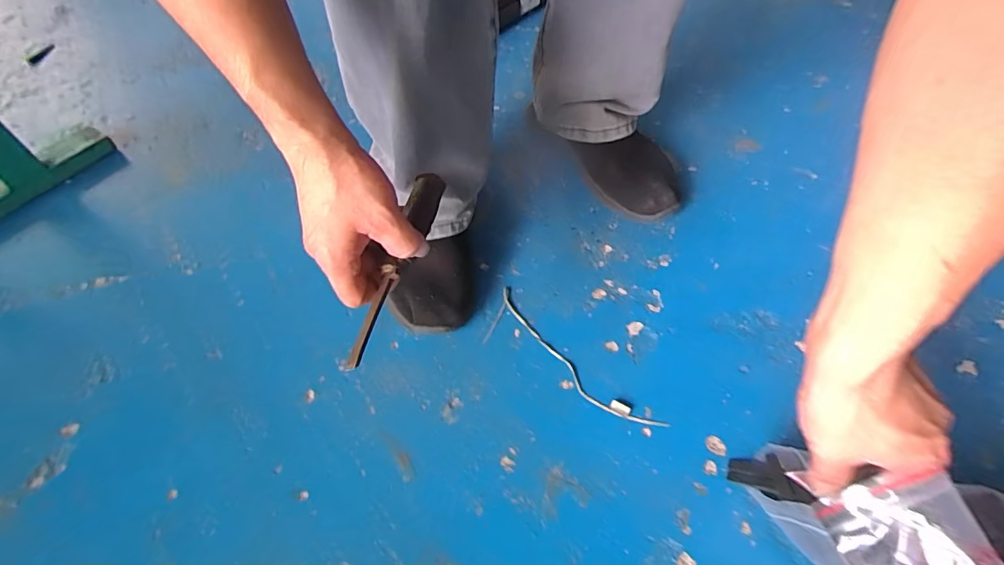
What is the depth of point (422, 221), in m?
0.379
